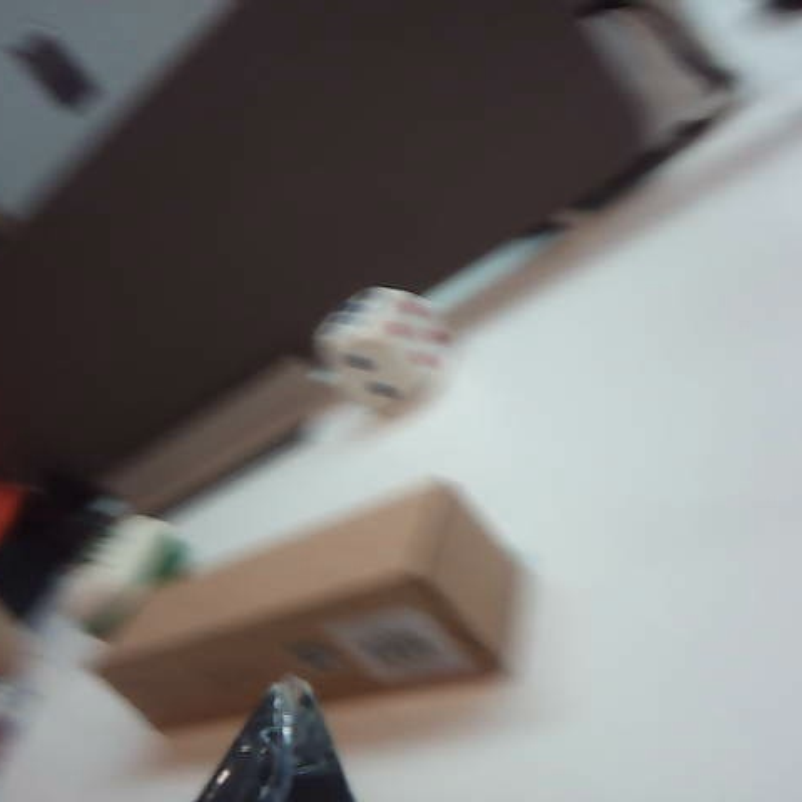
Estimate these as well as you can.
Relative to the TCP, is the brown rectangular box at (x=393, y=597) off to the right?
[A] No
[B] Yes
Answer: [B]
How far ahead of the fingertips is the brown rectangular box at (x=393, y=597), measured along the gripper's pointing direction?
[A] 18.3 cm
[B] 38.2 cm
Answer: [A]
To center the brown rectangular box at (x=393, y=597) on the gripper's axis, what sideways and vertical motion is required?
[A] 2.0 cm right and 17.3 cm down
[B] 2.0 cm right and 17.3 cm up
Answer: [A]
